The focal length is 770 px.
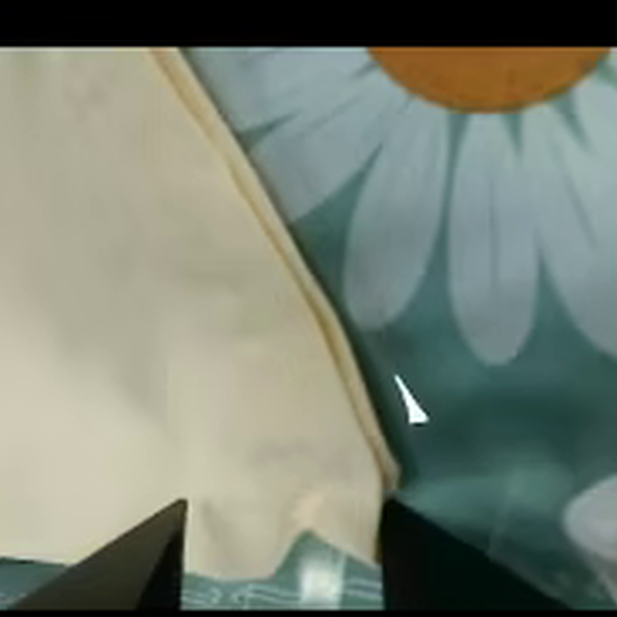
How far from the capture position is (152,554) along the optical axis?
0.501ft

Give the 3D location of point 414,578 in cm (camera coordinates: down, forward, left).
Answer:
(5.8, 16.2, -2.3)

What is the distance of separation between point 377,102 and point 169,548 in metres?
0.101

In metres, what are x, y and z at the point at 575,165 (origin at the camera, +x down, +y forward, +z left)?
(-0.024, 0.133, -0.045)

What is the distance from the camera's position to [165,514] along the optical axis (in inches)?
6.85

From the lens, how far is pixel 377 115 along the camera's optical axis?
0.140m

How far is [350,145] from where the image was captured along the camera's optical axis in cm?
14.4

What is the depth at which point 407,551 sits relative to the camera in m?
0.167

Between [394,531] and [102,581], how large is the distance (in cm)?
7.0

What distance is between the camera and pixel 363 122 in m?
0.141

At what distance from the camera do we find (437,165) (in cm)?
14.1

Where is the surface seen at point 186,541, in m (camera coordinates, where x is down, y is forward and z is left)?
(0.062, 0.198, 0.032)

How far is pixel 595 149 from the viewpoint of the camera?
0.131 meters

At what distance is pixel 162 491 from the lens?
201mm
